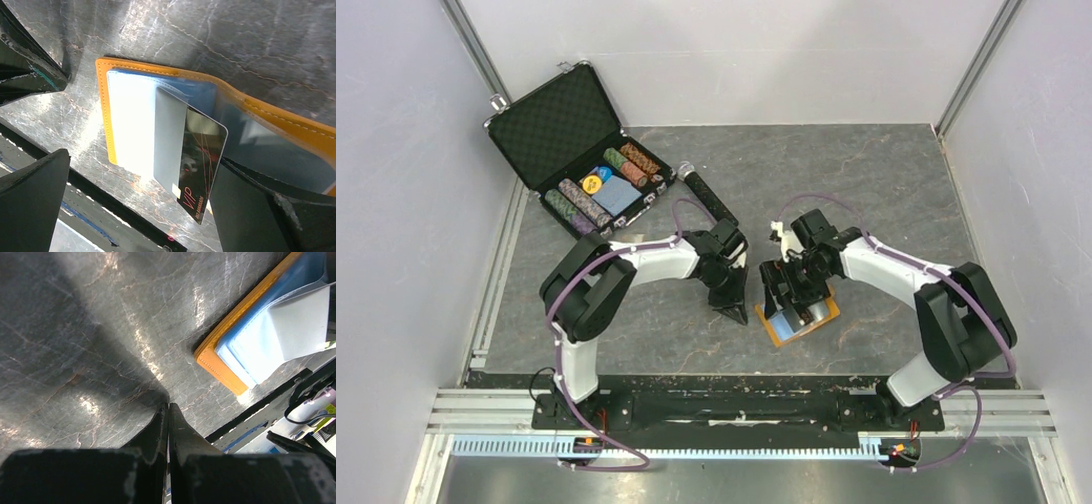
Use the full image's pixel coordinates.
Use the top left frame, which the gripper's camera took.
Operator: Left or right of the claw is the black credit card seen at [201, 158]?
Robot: That's right.
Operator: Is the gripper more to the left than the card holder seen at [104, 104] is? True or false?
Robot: false
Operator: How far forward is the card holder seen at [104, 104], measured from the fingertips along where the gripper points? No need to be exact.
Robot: It's 4 centimeters.
